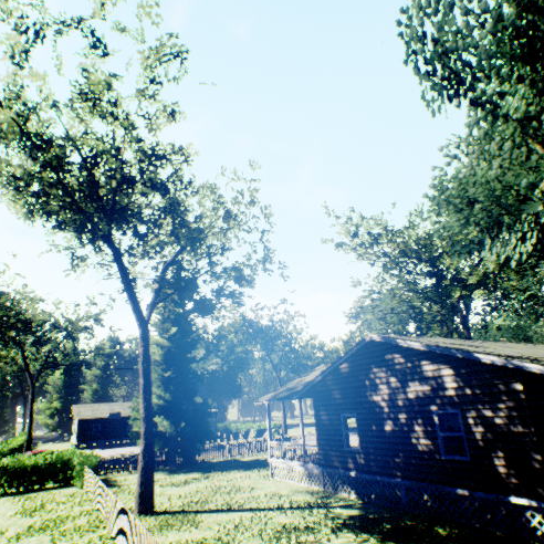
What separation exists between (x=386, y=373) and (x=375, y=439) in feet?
9.34

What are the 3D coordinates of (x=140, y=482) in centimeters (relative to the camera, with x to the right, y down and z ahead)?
(-576, 933, 1499)

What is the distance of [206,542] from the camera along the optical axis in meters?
10.8

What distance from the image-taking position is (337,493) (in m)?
15.7

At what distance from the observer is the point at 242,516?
13.3 m

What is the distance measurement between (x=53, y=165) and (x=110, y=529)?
1695 centimetres

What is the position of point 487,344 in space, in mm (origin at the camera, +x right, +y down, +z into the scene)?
(10117, 3487, 16229)

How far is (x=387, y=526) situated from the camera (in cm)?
1106

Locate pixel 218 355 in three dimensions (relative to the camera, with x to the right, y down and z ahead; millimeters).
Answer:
(-11765, 18758, 76765)

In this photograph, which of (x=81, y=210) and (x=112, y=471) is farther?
(x=112, y=471)

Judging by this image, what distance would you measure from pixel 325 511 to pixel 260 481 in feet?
25.2

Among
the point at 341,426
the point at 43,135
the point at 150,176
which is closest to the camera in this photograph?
the point at 150,176

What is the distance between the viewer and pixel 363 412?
15040mm

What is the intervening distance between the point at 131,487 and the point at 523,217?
25.4 meters

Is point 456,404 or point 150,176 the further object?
point 150,176

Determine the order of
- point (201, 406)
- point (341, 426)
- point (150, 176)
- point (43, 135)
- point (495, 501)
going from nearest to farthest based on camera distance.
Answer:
point (495, 501) < point (150, 176) < point (341, 426) < point (43, 135) < point (201, 406)

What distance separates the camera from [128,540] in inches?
382

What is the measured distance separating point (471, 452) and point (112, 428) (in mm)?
56641

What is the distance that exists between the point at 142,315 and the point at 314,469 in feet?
38.6

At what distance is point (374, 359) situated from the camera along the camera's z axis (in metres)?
15.0

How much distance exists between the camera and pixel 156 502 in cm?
1619

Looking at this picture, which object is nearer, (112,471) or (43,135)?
(43,135)

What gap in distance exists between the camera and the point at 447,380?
12.0m
